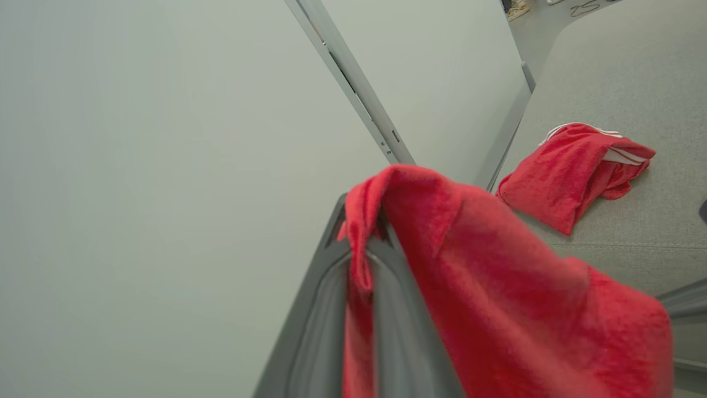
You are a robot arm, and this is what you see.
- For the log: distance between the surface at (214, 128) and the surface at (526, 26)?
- Around 2997mm, point to point.
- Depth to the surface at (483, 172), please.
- It's 1055mm away.
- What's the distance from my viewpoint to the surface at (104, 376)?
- Maybe 379mm.
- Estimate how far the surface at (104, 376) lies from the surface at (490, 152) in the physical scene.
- My estimate is 1171mm.
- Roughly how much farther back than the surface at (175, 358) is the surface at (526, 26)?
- Around 2056mm, I think.
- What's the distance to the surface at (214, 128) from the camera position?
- 480mm from the camera.
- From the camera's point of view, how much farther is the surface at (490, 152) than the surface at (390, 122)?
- That's about 330mm.
